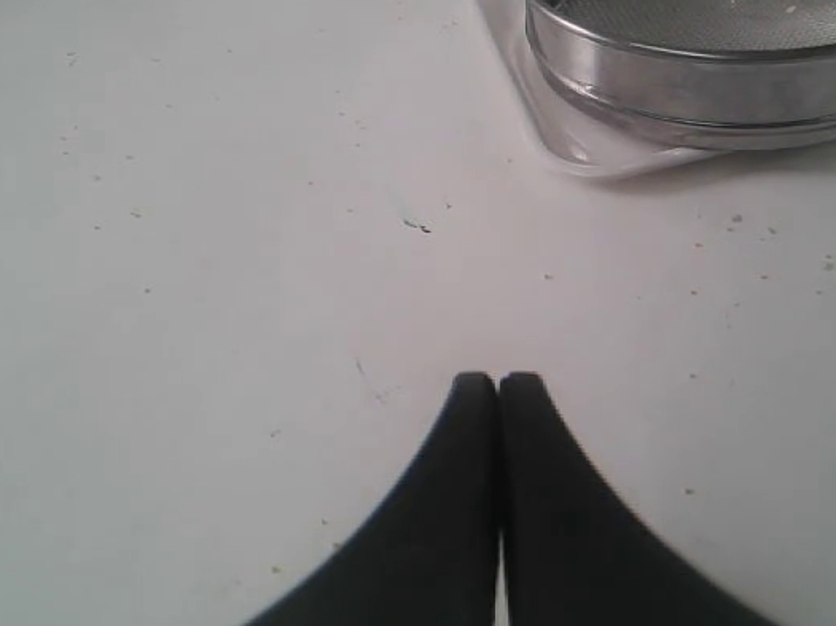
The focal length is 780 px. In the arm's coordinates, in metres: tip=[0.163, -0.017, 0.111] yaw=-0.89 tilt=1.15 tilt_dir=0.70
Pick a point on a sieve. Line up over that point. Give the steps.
Sieve: at (730, 10)
Going straight down, the gripper lands: below the image
Offset right in the image: about 0.119 m
Offset up in the image: about 0.300 m
Image right, in the arm's axes = (cos(yaw), sin(yaw)) = (cos(-0.89), sin(-0.89)) = (0.629, -0.777)
Image up, in the arm's axes = (-sin(yaw), cos(yaw)) = (0.777, 0.629)
Move = offset right * image right + offset up * image up = 0.119 * (0.629, -0.777) + 0.300 * (0.777, 0.629) = (0.308, 0.096) m
New position = tip + move = (0.163, -0.017) + (0.308, 0.096) = (0.471, 0.079) m
Length of the move = sqrt(0.308^2 + 0.096^2) = 0.323 m
Lined up before the move (within 0.02 m)? 0.323 >= 0.02, so no
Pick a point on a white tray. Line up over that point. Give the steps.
White tray: at (570, 140)
Going straight down, the gripper lands: below the image
Offset right in the image: about 0.032 m
Offset up in the image: about 0.214 m
Image right, in the arm's axes = (cos(yaw), sin(yaw)) = (cos(-0.89), sin(-0.89)) = (0.629, -0.777)
Image up, in the arm's axes = (-sin(yaw), cos(yaw)) = (0.777, 0.629)
Move = offset right * image right + offset up * image up = 0.032 * (0.629, -0.777) + 0.214 * (0.777, 0.629) = (0.186, 0.110) m
New position = tip + move = (0.163, -0.017) + (0.186, 0.110) = (0.349, 0.093) m
Length of the move = sqrt(0.186^2 + 0.110^2) = 0.216 m
Lined up before the move (within 0.02 m)? 0.216 >= 0.02, so no
